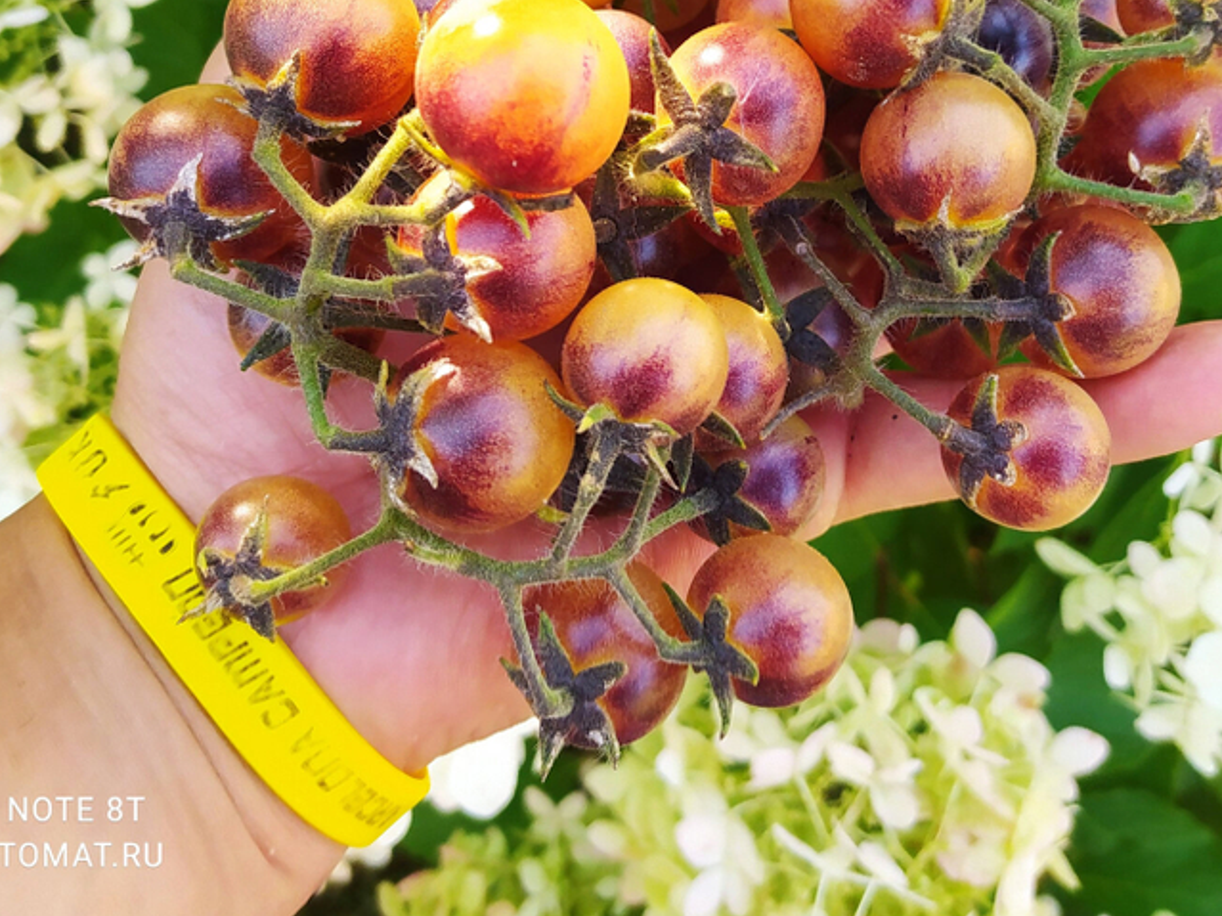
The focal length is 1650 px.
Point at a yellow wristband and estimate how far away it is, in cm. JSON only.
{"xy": [222, 645], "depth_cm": 24.6}
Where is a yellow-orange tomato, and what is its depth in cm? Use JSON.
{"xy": [523, 87], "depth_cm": 18.1}
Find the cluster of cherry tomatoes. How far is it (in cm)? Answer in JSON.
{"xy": [714, 196], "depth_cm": 20.6}
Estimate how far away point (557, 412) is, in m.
0.202
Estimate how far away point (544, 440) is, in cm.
19.8
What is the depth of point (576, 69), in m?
0.183
